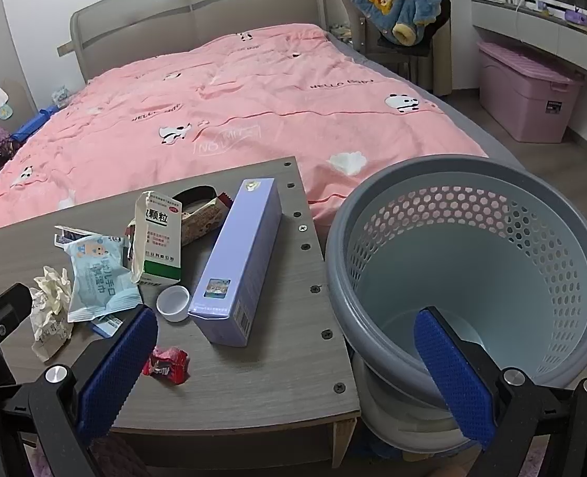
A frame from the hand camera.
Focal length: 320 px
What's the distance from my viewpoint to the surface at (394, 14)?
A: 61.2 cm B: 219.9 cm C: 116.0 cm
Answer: C
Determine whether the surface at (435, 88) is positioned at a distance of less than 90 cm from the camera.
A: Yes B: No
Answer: B
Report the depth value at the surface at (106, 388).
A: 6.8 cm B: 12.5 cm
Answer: A
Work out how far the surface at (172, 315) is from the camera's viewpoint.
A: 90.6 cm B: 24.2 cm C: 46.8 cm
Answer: B
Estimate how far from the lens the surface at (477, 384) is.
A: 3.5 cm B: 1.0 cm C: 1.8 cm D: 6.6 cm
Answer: D
